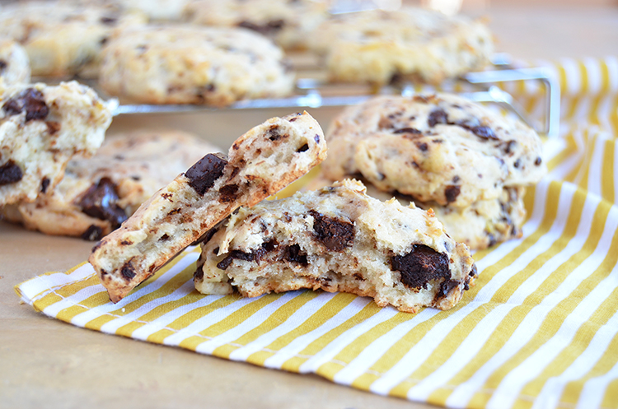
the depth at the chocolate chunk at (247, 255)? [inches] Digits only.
8.9

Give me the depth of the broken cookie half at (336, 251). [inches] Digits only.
9.1

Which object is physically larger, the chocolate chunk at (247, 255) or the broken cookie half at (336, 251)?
broken cookie half

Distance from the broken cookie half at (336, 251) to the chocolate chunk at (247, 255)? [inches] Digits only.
0.9

